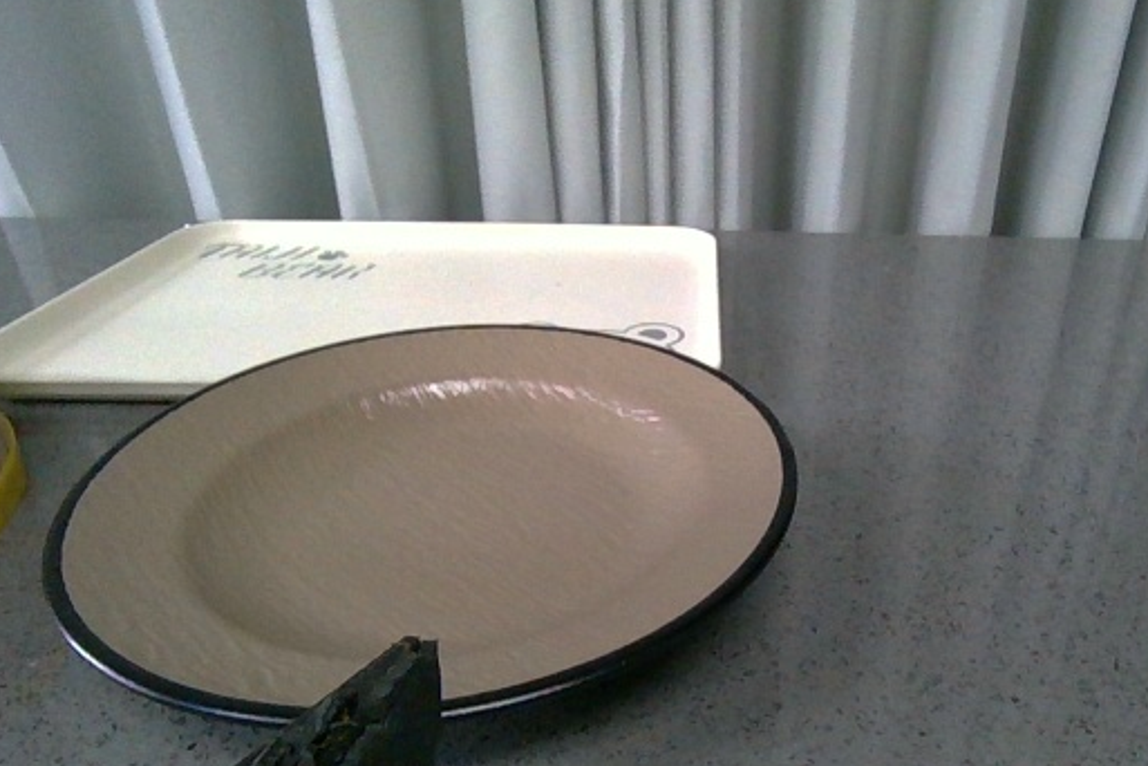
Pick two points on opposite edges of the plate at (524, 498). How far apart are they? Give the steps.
Real span: about 21.3 cm
Edges: (50, 534), (791, 509)
Apparent span = sqrt((791 - 50)^2 + (534 - 509)^2) = 741 px
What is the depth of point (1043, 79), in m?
0.671
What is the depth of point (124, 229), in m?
0.704
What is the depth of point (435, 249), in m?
0.638
